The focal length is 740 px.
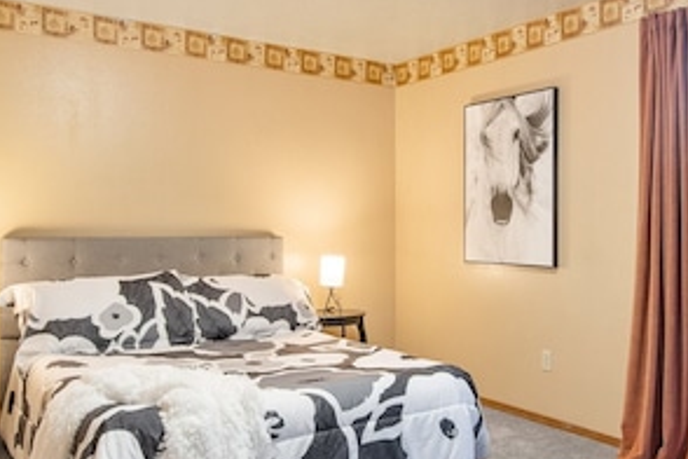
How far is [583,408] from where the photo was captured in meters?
4.12

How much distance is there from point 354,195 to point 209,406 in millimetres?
3006

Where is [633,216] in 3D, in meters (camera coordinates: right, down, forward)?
(1.53, -0.07, 3.81)

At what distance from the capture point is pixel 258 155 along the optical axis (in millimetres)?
5086

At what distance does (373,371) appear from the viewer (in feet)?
10.6

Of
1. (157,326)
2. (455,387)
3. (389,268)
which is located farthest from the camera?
(389,268)

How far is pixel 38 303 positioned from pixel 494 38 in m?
3.09

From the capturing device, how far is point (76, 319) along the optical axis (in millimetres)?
3857

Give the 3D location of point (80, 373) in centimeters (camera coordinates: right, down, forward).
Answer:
(-108, 59, 320)

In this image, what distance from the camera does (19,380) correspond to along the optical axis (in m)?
3.68

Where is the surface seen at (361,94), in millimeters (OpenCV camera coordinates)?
(141, -1016, 5501)

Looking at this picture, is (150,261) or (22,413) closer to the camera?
(22,413)

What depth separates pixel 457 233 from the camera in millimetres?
5065

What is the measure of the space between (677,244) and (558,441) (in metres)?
1.28

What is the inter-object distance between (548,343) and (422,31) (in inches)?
82.8

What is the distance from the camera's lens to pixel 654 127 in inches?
141

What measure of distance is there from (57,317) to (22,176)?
955 millimetres

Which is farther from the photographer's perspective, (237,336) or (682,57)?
(237,336)

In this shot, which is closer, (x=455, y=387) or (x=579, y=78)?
(x=455, y=387)

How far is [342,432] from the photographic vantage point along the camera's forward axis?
2.93 m

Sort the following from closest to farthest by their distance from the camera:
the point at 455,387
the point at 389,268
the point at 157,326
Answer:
1. the point at 455,387
2. the point at 157,326
3. the point at 389,268

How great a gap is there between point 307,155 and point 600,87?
2141mm

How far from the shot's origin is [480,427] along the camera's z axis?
3355 mm
